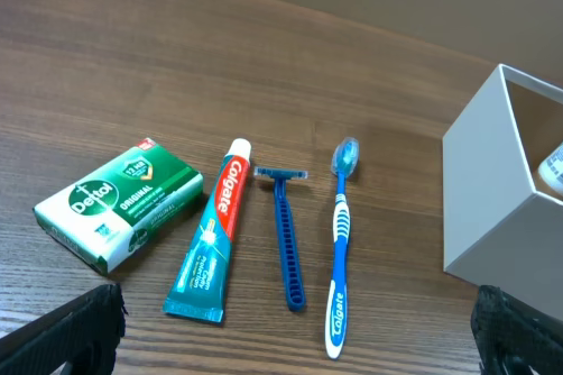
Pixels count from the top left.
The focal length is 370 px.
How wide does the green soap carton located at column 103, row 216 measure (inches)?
Something like 2.1 in.
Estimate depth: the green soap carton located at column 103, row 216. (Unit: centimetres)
It's about 21.4 cm away.
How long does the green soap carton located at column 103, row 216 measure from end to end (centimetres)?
8.6 cm or so.
